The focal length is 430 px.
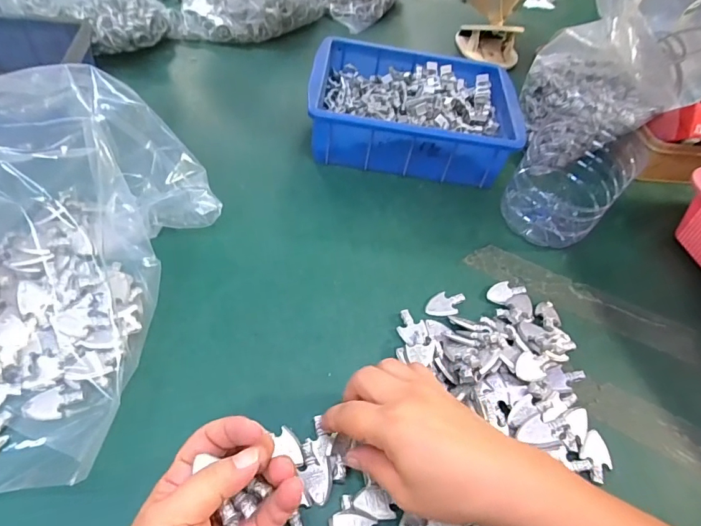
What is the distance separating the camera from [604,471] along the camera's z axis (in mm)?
333

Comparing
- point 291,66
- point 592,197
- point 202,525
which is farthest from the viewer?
point 291,66

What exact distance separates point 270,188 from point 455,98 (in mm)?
247

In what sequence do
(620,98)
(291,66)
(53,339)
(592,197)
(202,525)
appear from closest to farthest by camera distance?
(202,525)
(53,339)
(592,197)
(620,98)
(291,66)

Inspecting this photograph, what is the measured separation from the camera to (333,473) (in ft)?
0.991

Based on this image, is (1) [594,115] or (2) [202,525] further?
(1) [594,115]

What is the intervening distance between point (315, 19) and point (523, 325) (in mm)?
582

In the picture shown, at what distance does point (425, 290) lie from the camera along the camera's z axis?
0.421 metres

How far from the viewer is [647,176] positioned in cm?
57.1

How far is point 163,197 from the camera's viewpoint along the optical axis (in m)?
0.404

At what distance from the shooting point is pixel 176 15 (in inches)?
25.40

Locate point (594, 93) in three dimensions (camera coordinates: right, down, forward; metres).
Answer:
(0.298, -0.206, 0.527)

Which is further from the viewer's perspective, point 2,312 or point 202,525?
point 2,312

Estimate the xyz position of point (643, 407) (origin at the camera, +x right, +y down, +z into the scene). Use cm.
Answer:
(25.4, 12.5, 37.5)

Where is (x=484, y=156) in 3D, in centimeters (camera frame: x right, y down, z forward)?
(15.0, -12.0, 48.6)

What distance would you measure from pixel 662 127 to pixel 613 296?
0.253m

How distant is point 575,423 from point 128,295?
1.243ft

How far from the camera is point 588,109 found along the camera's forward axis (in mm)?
522

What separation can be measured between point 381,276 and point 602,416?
0.223 metres

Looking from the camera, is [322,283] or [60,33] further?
[60,33]

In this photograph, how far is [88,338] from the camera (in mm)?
330

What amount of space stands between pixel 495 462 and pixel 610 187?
0.352m

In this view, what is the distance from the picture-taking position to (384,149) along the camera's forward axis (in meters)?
0.493
